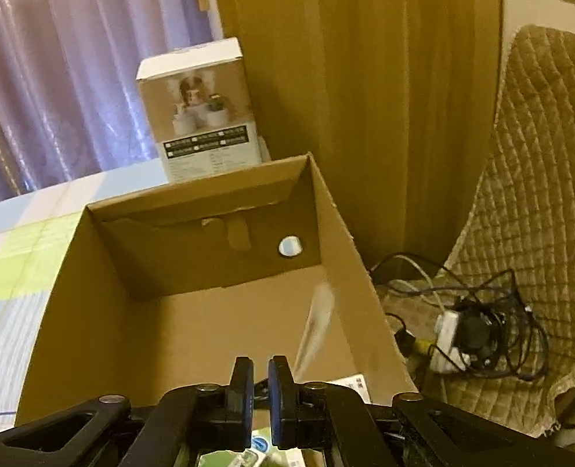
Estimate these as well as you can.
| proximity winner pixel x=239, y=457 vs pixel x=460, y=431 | Pixel x=460, y=431 |
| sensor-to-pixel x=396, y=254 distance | 92.1 cm |
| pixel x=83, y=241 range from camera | 34.9 cm |
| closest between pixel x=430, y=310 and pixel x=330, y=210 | Pixel x=330, y=210 |
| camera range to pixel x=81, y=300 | 31.9 cm |
